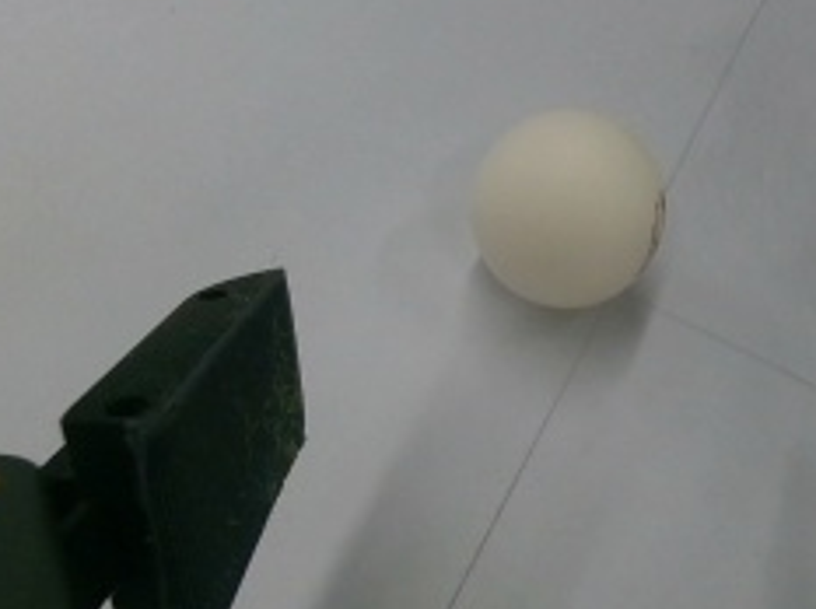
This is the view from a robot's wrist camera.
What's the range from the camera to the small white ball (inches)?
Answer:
5.6 in
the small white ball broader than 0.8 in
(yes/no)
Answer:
yes
